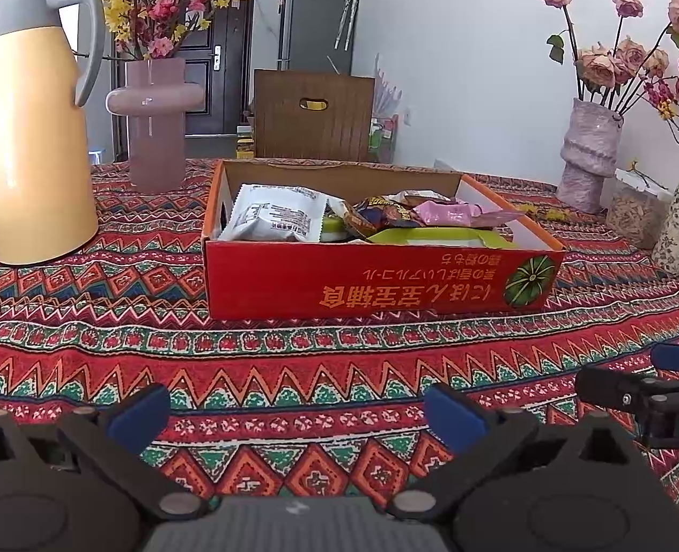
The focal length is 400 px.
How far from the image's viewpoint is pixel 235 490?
178 millimetres

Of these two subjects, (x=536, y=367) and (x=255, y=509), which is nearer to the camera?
(x=255, y=509)

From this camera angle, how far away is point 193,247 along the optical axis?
0.397 meters

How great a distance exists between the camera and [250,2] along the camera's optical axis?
377.6cm

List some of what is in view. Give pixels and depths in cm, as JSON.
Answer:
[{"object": "snacks", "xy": [358, 220], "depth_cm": 42.1}, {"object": "tall yellow thermos jug", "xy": [31, 145], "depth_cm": 28.2}, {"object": "red patterned tablecloth", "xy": [101, 338], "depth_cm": 25.9}, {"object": "pink vase", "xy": [154, 118], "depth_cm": 48.7}]

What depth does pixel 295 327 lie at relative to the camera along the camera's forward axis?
0.304 metres

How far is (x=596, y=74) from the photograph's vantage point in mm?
536

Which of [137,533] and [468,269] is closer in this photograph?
[137,533]

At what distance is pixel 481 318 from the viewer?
1.141ft

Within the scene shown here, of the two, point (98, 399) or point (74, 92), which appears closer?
point (98, 399)

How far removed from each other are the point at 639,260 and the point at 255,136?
110.4 centimetres

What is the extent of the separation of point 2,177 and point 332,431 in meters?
0.376

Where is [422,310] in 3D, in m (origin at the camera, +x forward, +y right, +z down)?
(0.336, 0.071, 0.029)

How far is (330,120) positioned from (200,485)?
1.228 meters

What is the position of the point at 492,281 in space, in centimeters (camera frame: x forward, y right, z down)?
(33.4, 13.5, 0.4)

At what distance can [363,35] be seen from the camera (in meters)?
2.547

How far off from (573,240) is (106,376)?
2.151 ft

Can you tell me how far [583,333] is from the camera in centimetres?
34.4
